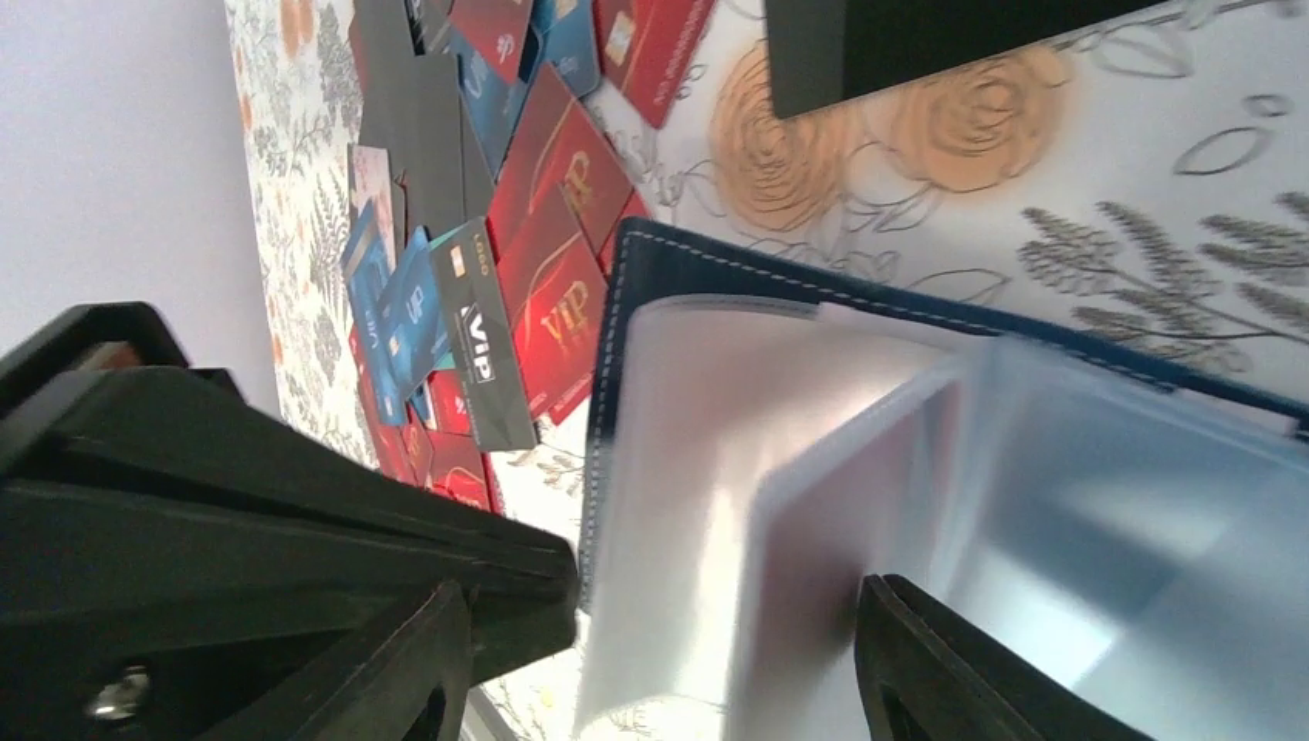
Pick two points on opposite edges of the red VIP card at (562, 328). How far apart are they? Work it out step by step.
True size: about 6.2 cm
Opposite edges: (535, 209), (580, 402)
Size in pixels = sqrt((580 - 535)^2 + (402 - 209)^2) = 198 px
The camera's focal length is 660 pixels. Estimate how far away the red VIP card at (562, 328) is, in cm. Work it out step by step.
Depth = focal length * true size / size in pixels = 660 * 6.2 / 198 = 20.7 cm
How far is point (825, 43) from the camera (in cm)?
12.4
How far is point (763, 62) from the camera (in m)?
0.136
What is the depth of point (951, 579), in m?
0.116
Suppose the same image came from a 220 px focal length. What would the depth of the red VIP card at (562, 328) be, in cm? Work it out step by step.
Depth = focal length * true size / size in pixels = 220 * 6.2 / 198 = 6.9 cm
